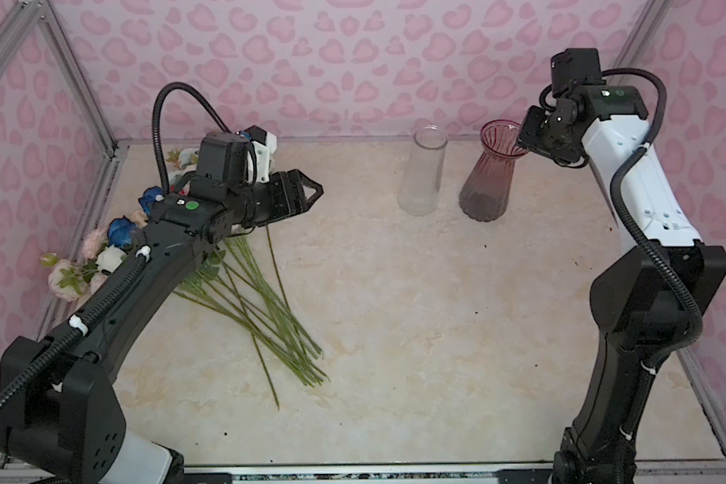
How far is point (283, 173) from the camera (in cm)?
72.3
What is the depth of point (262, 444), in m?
0.807
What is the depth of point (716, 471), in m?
0.780
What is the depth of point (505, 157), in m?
0.929
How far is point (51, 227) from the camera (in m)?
1.046
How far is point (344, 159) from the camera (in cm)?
120.7
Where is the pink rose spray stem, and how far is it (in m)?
(232, 283), 0.967 m
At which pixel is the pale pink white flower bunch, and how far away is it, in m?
(91, 274), 0.953 m
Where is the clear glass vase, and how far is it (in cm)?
(418, 192), 109.1 cm
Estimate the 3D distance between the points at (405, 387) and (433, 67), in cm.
66.8
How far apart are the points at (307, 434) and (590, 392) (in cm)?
42.8
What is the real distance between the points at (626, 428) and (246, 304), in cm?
61.2
